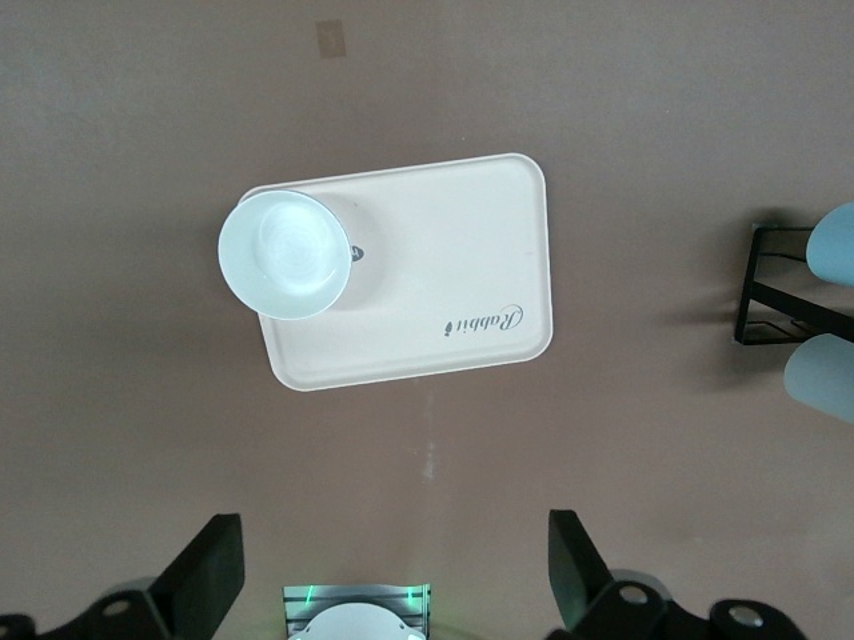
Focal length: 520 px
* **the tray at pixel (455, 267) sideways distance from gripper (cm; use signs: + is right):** +3.5
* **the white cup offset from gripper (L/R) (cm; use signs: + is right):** -13.3
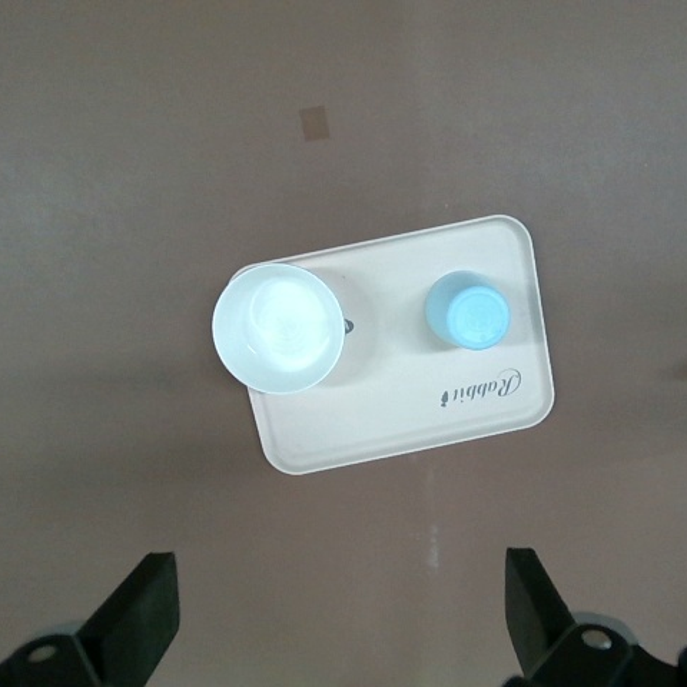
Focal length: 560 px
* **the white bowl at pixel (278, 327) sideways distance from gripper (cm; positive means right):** -8.9
